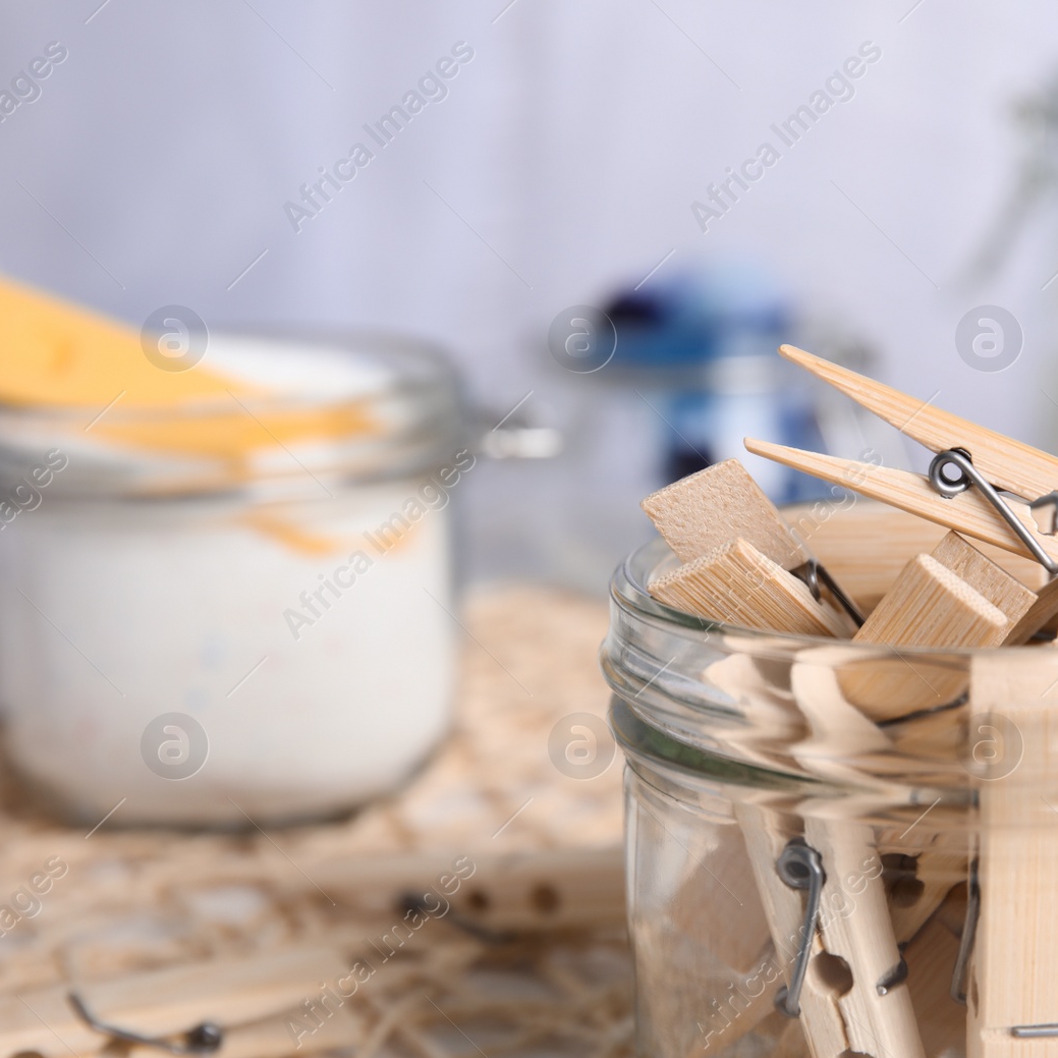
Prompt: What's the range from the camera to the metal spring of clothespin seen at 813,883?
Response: 11.0 inches.

